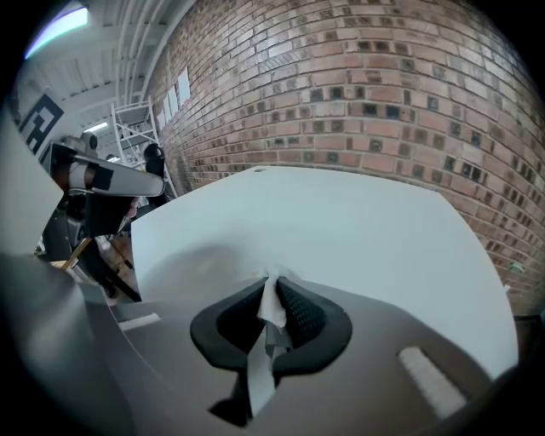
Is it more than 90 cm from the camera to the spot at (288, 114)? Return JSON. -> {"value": false}
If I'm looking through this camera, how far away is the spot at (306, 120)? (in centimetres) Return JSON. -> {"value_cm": 42.4}
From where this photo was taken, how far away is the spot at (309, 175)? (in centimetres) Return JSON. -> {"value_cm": 41.7}
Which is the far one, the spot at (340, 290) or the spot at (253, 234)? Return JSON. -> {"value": "spot at (253, 234)"}
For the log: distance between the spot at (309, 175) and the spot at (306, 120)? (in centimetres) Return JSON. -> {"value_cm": 23.4}
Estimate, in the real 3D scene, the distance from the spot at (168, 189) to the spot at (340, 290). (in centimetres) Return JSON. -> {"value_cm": 283.0}
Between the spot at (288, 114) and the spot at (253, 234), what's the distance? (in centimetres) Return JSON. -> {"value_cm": 52.1}
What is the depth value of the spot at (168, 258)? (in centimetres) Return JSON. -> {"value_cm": 15.7}
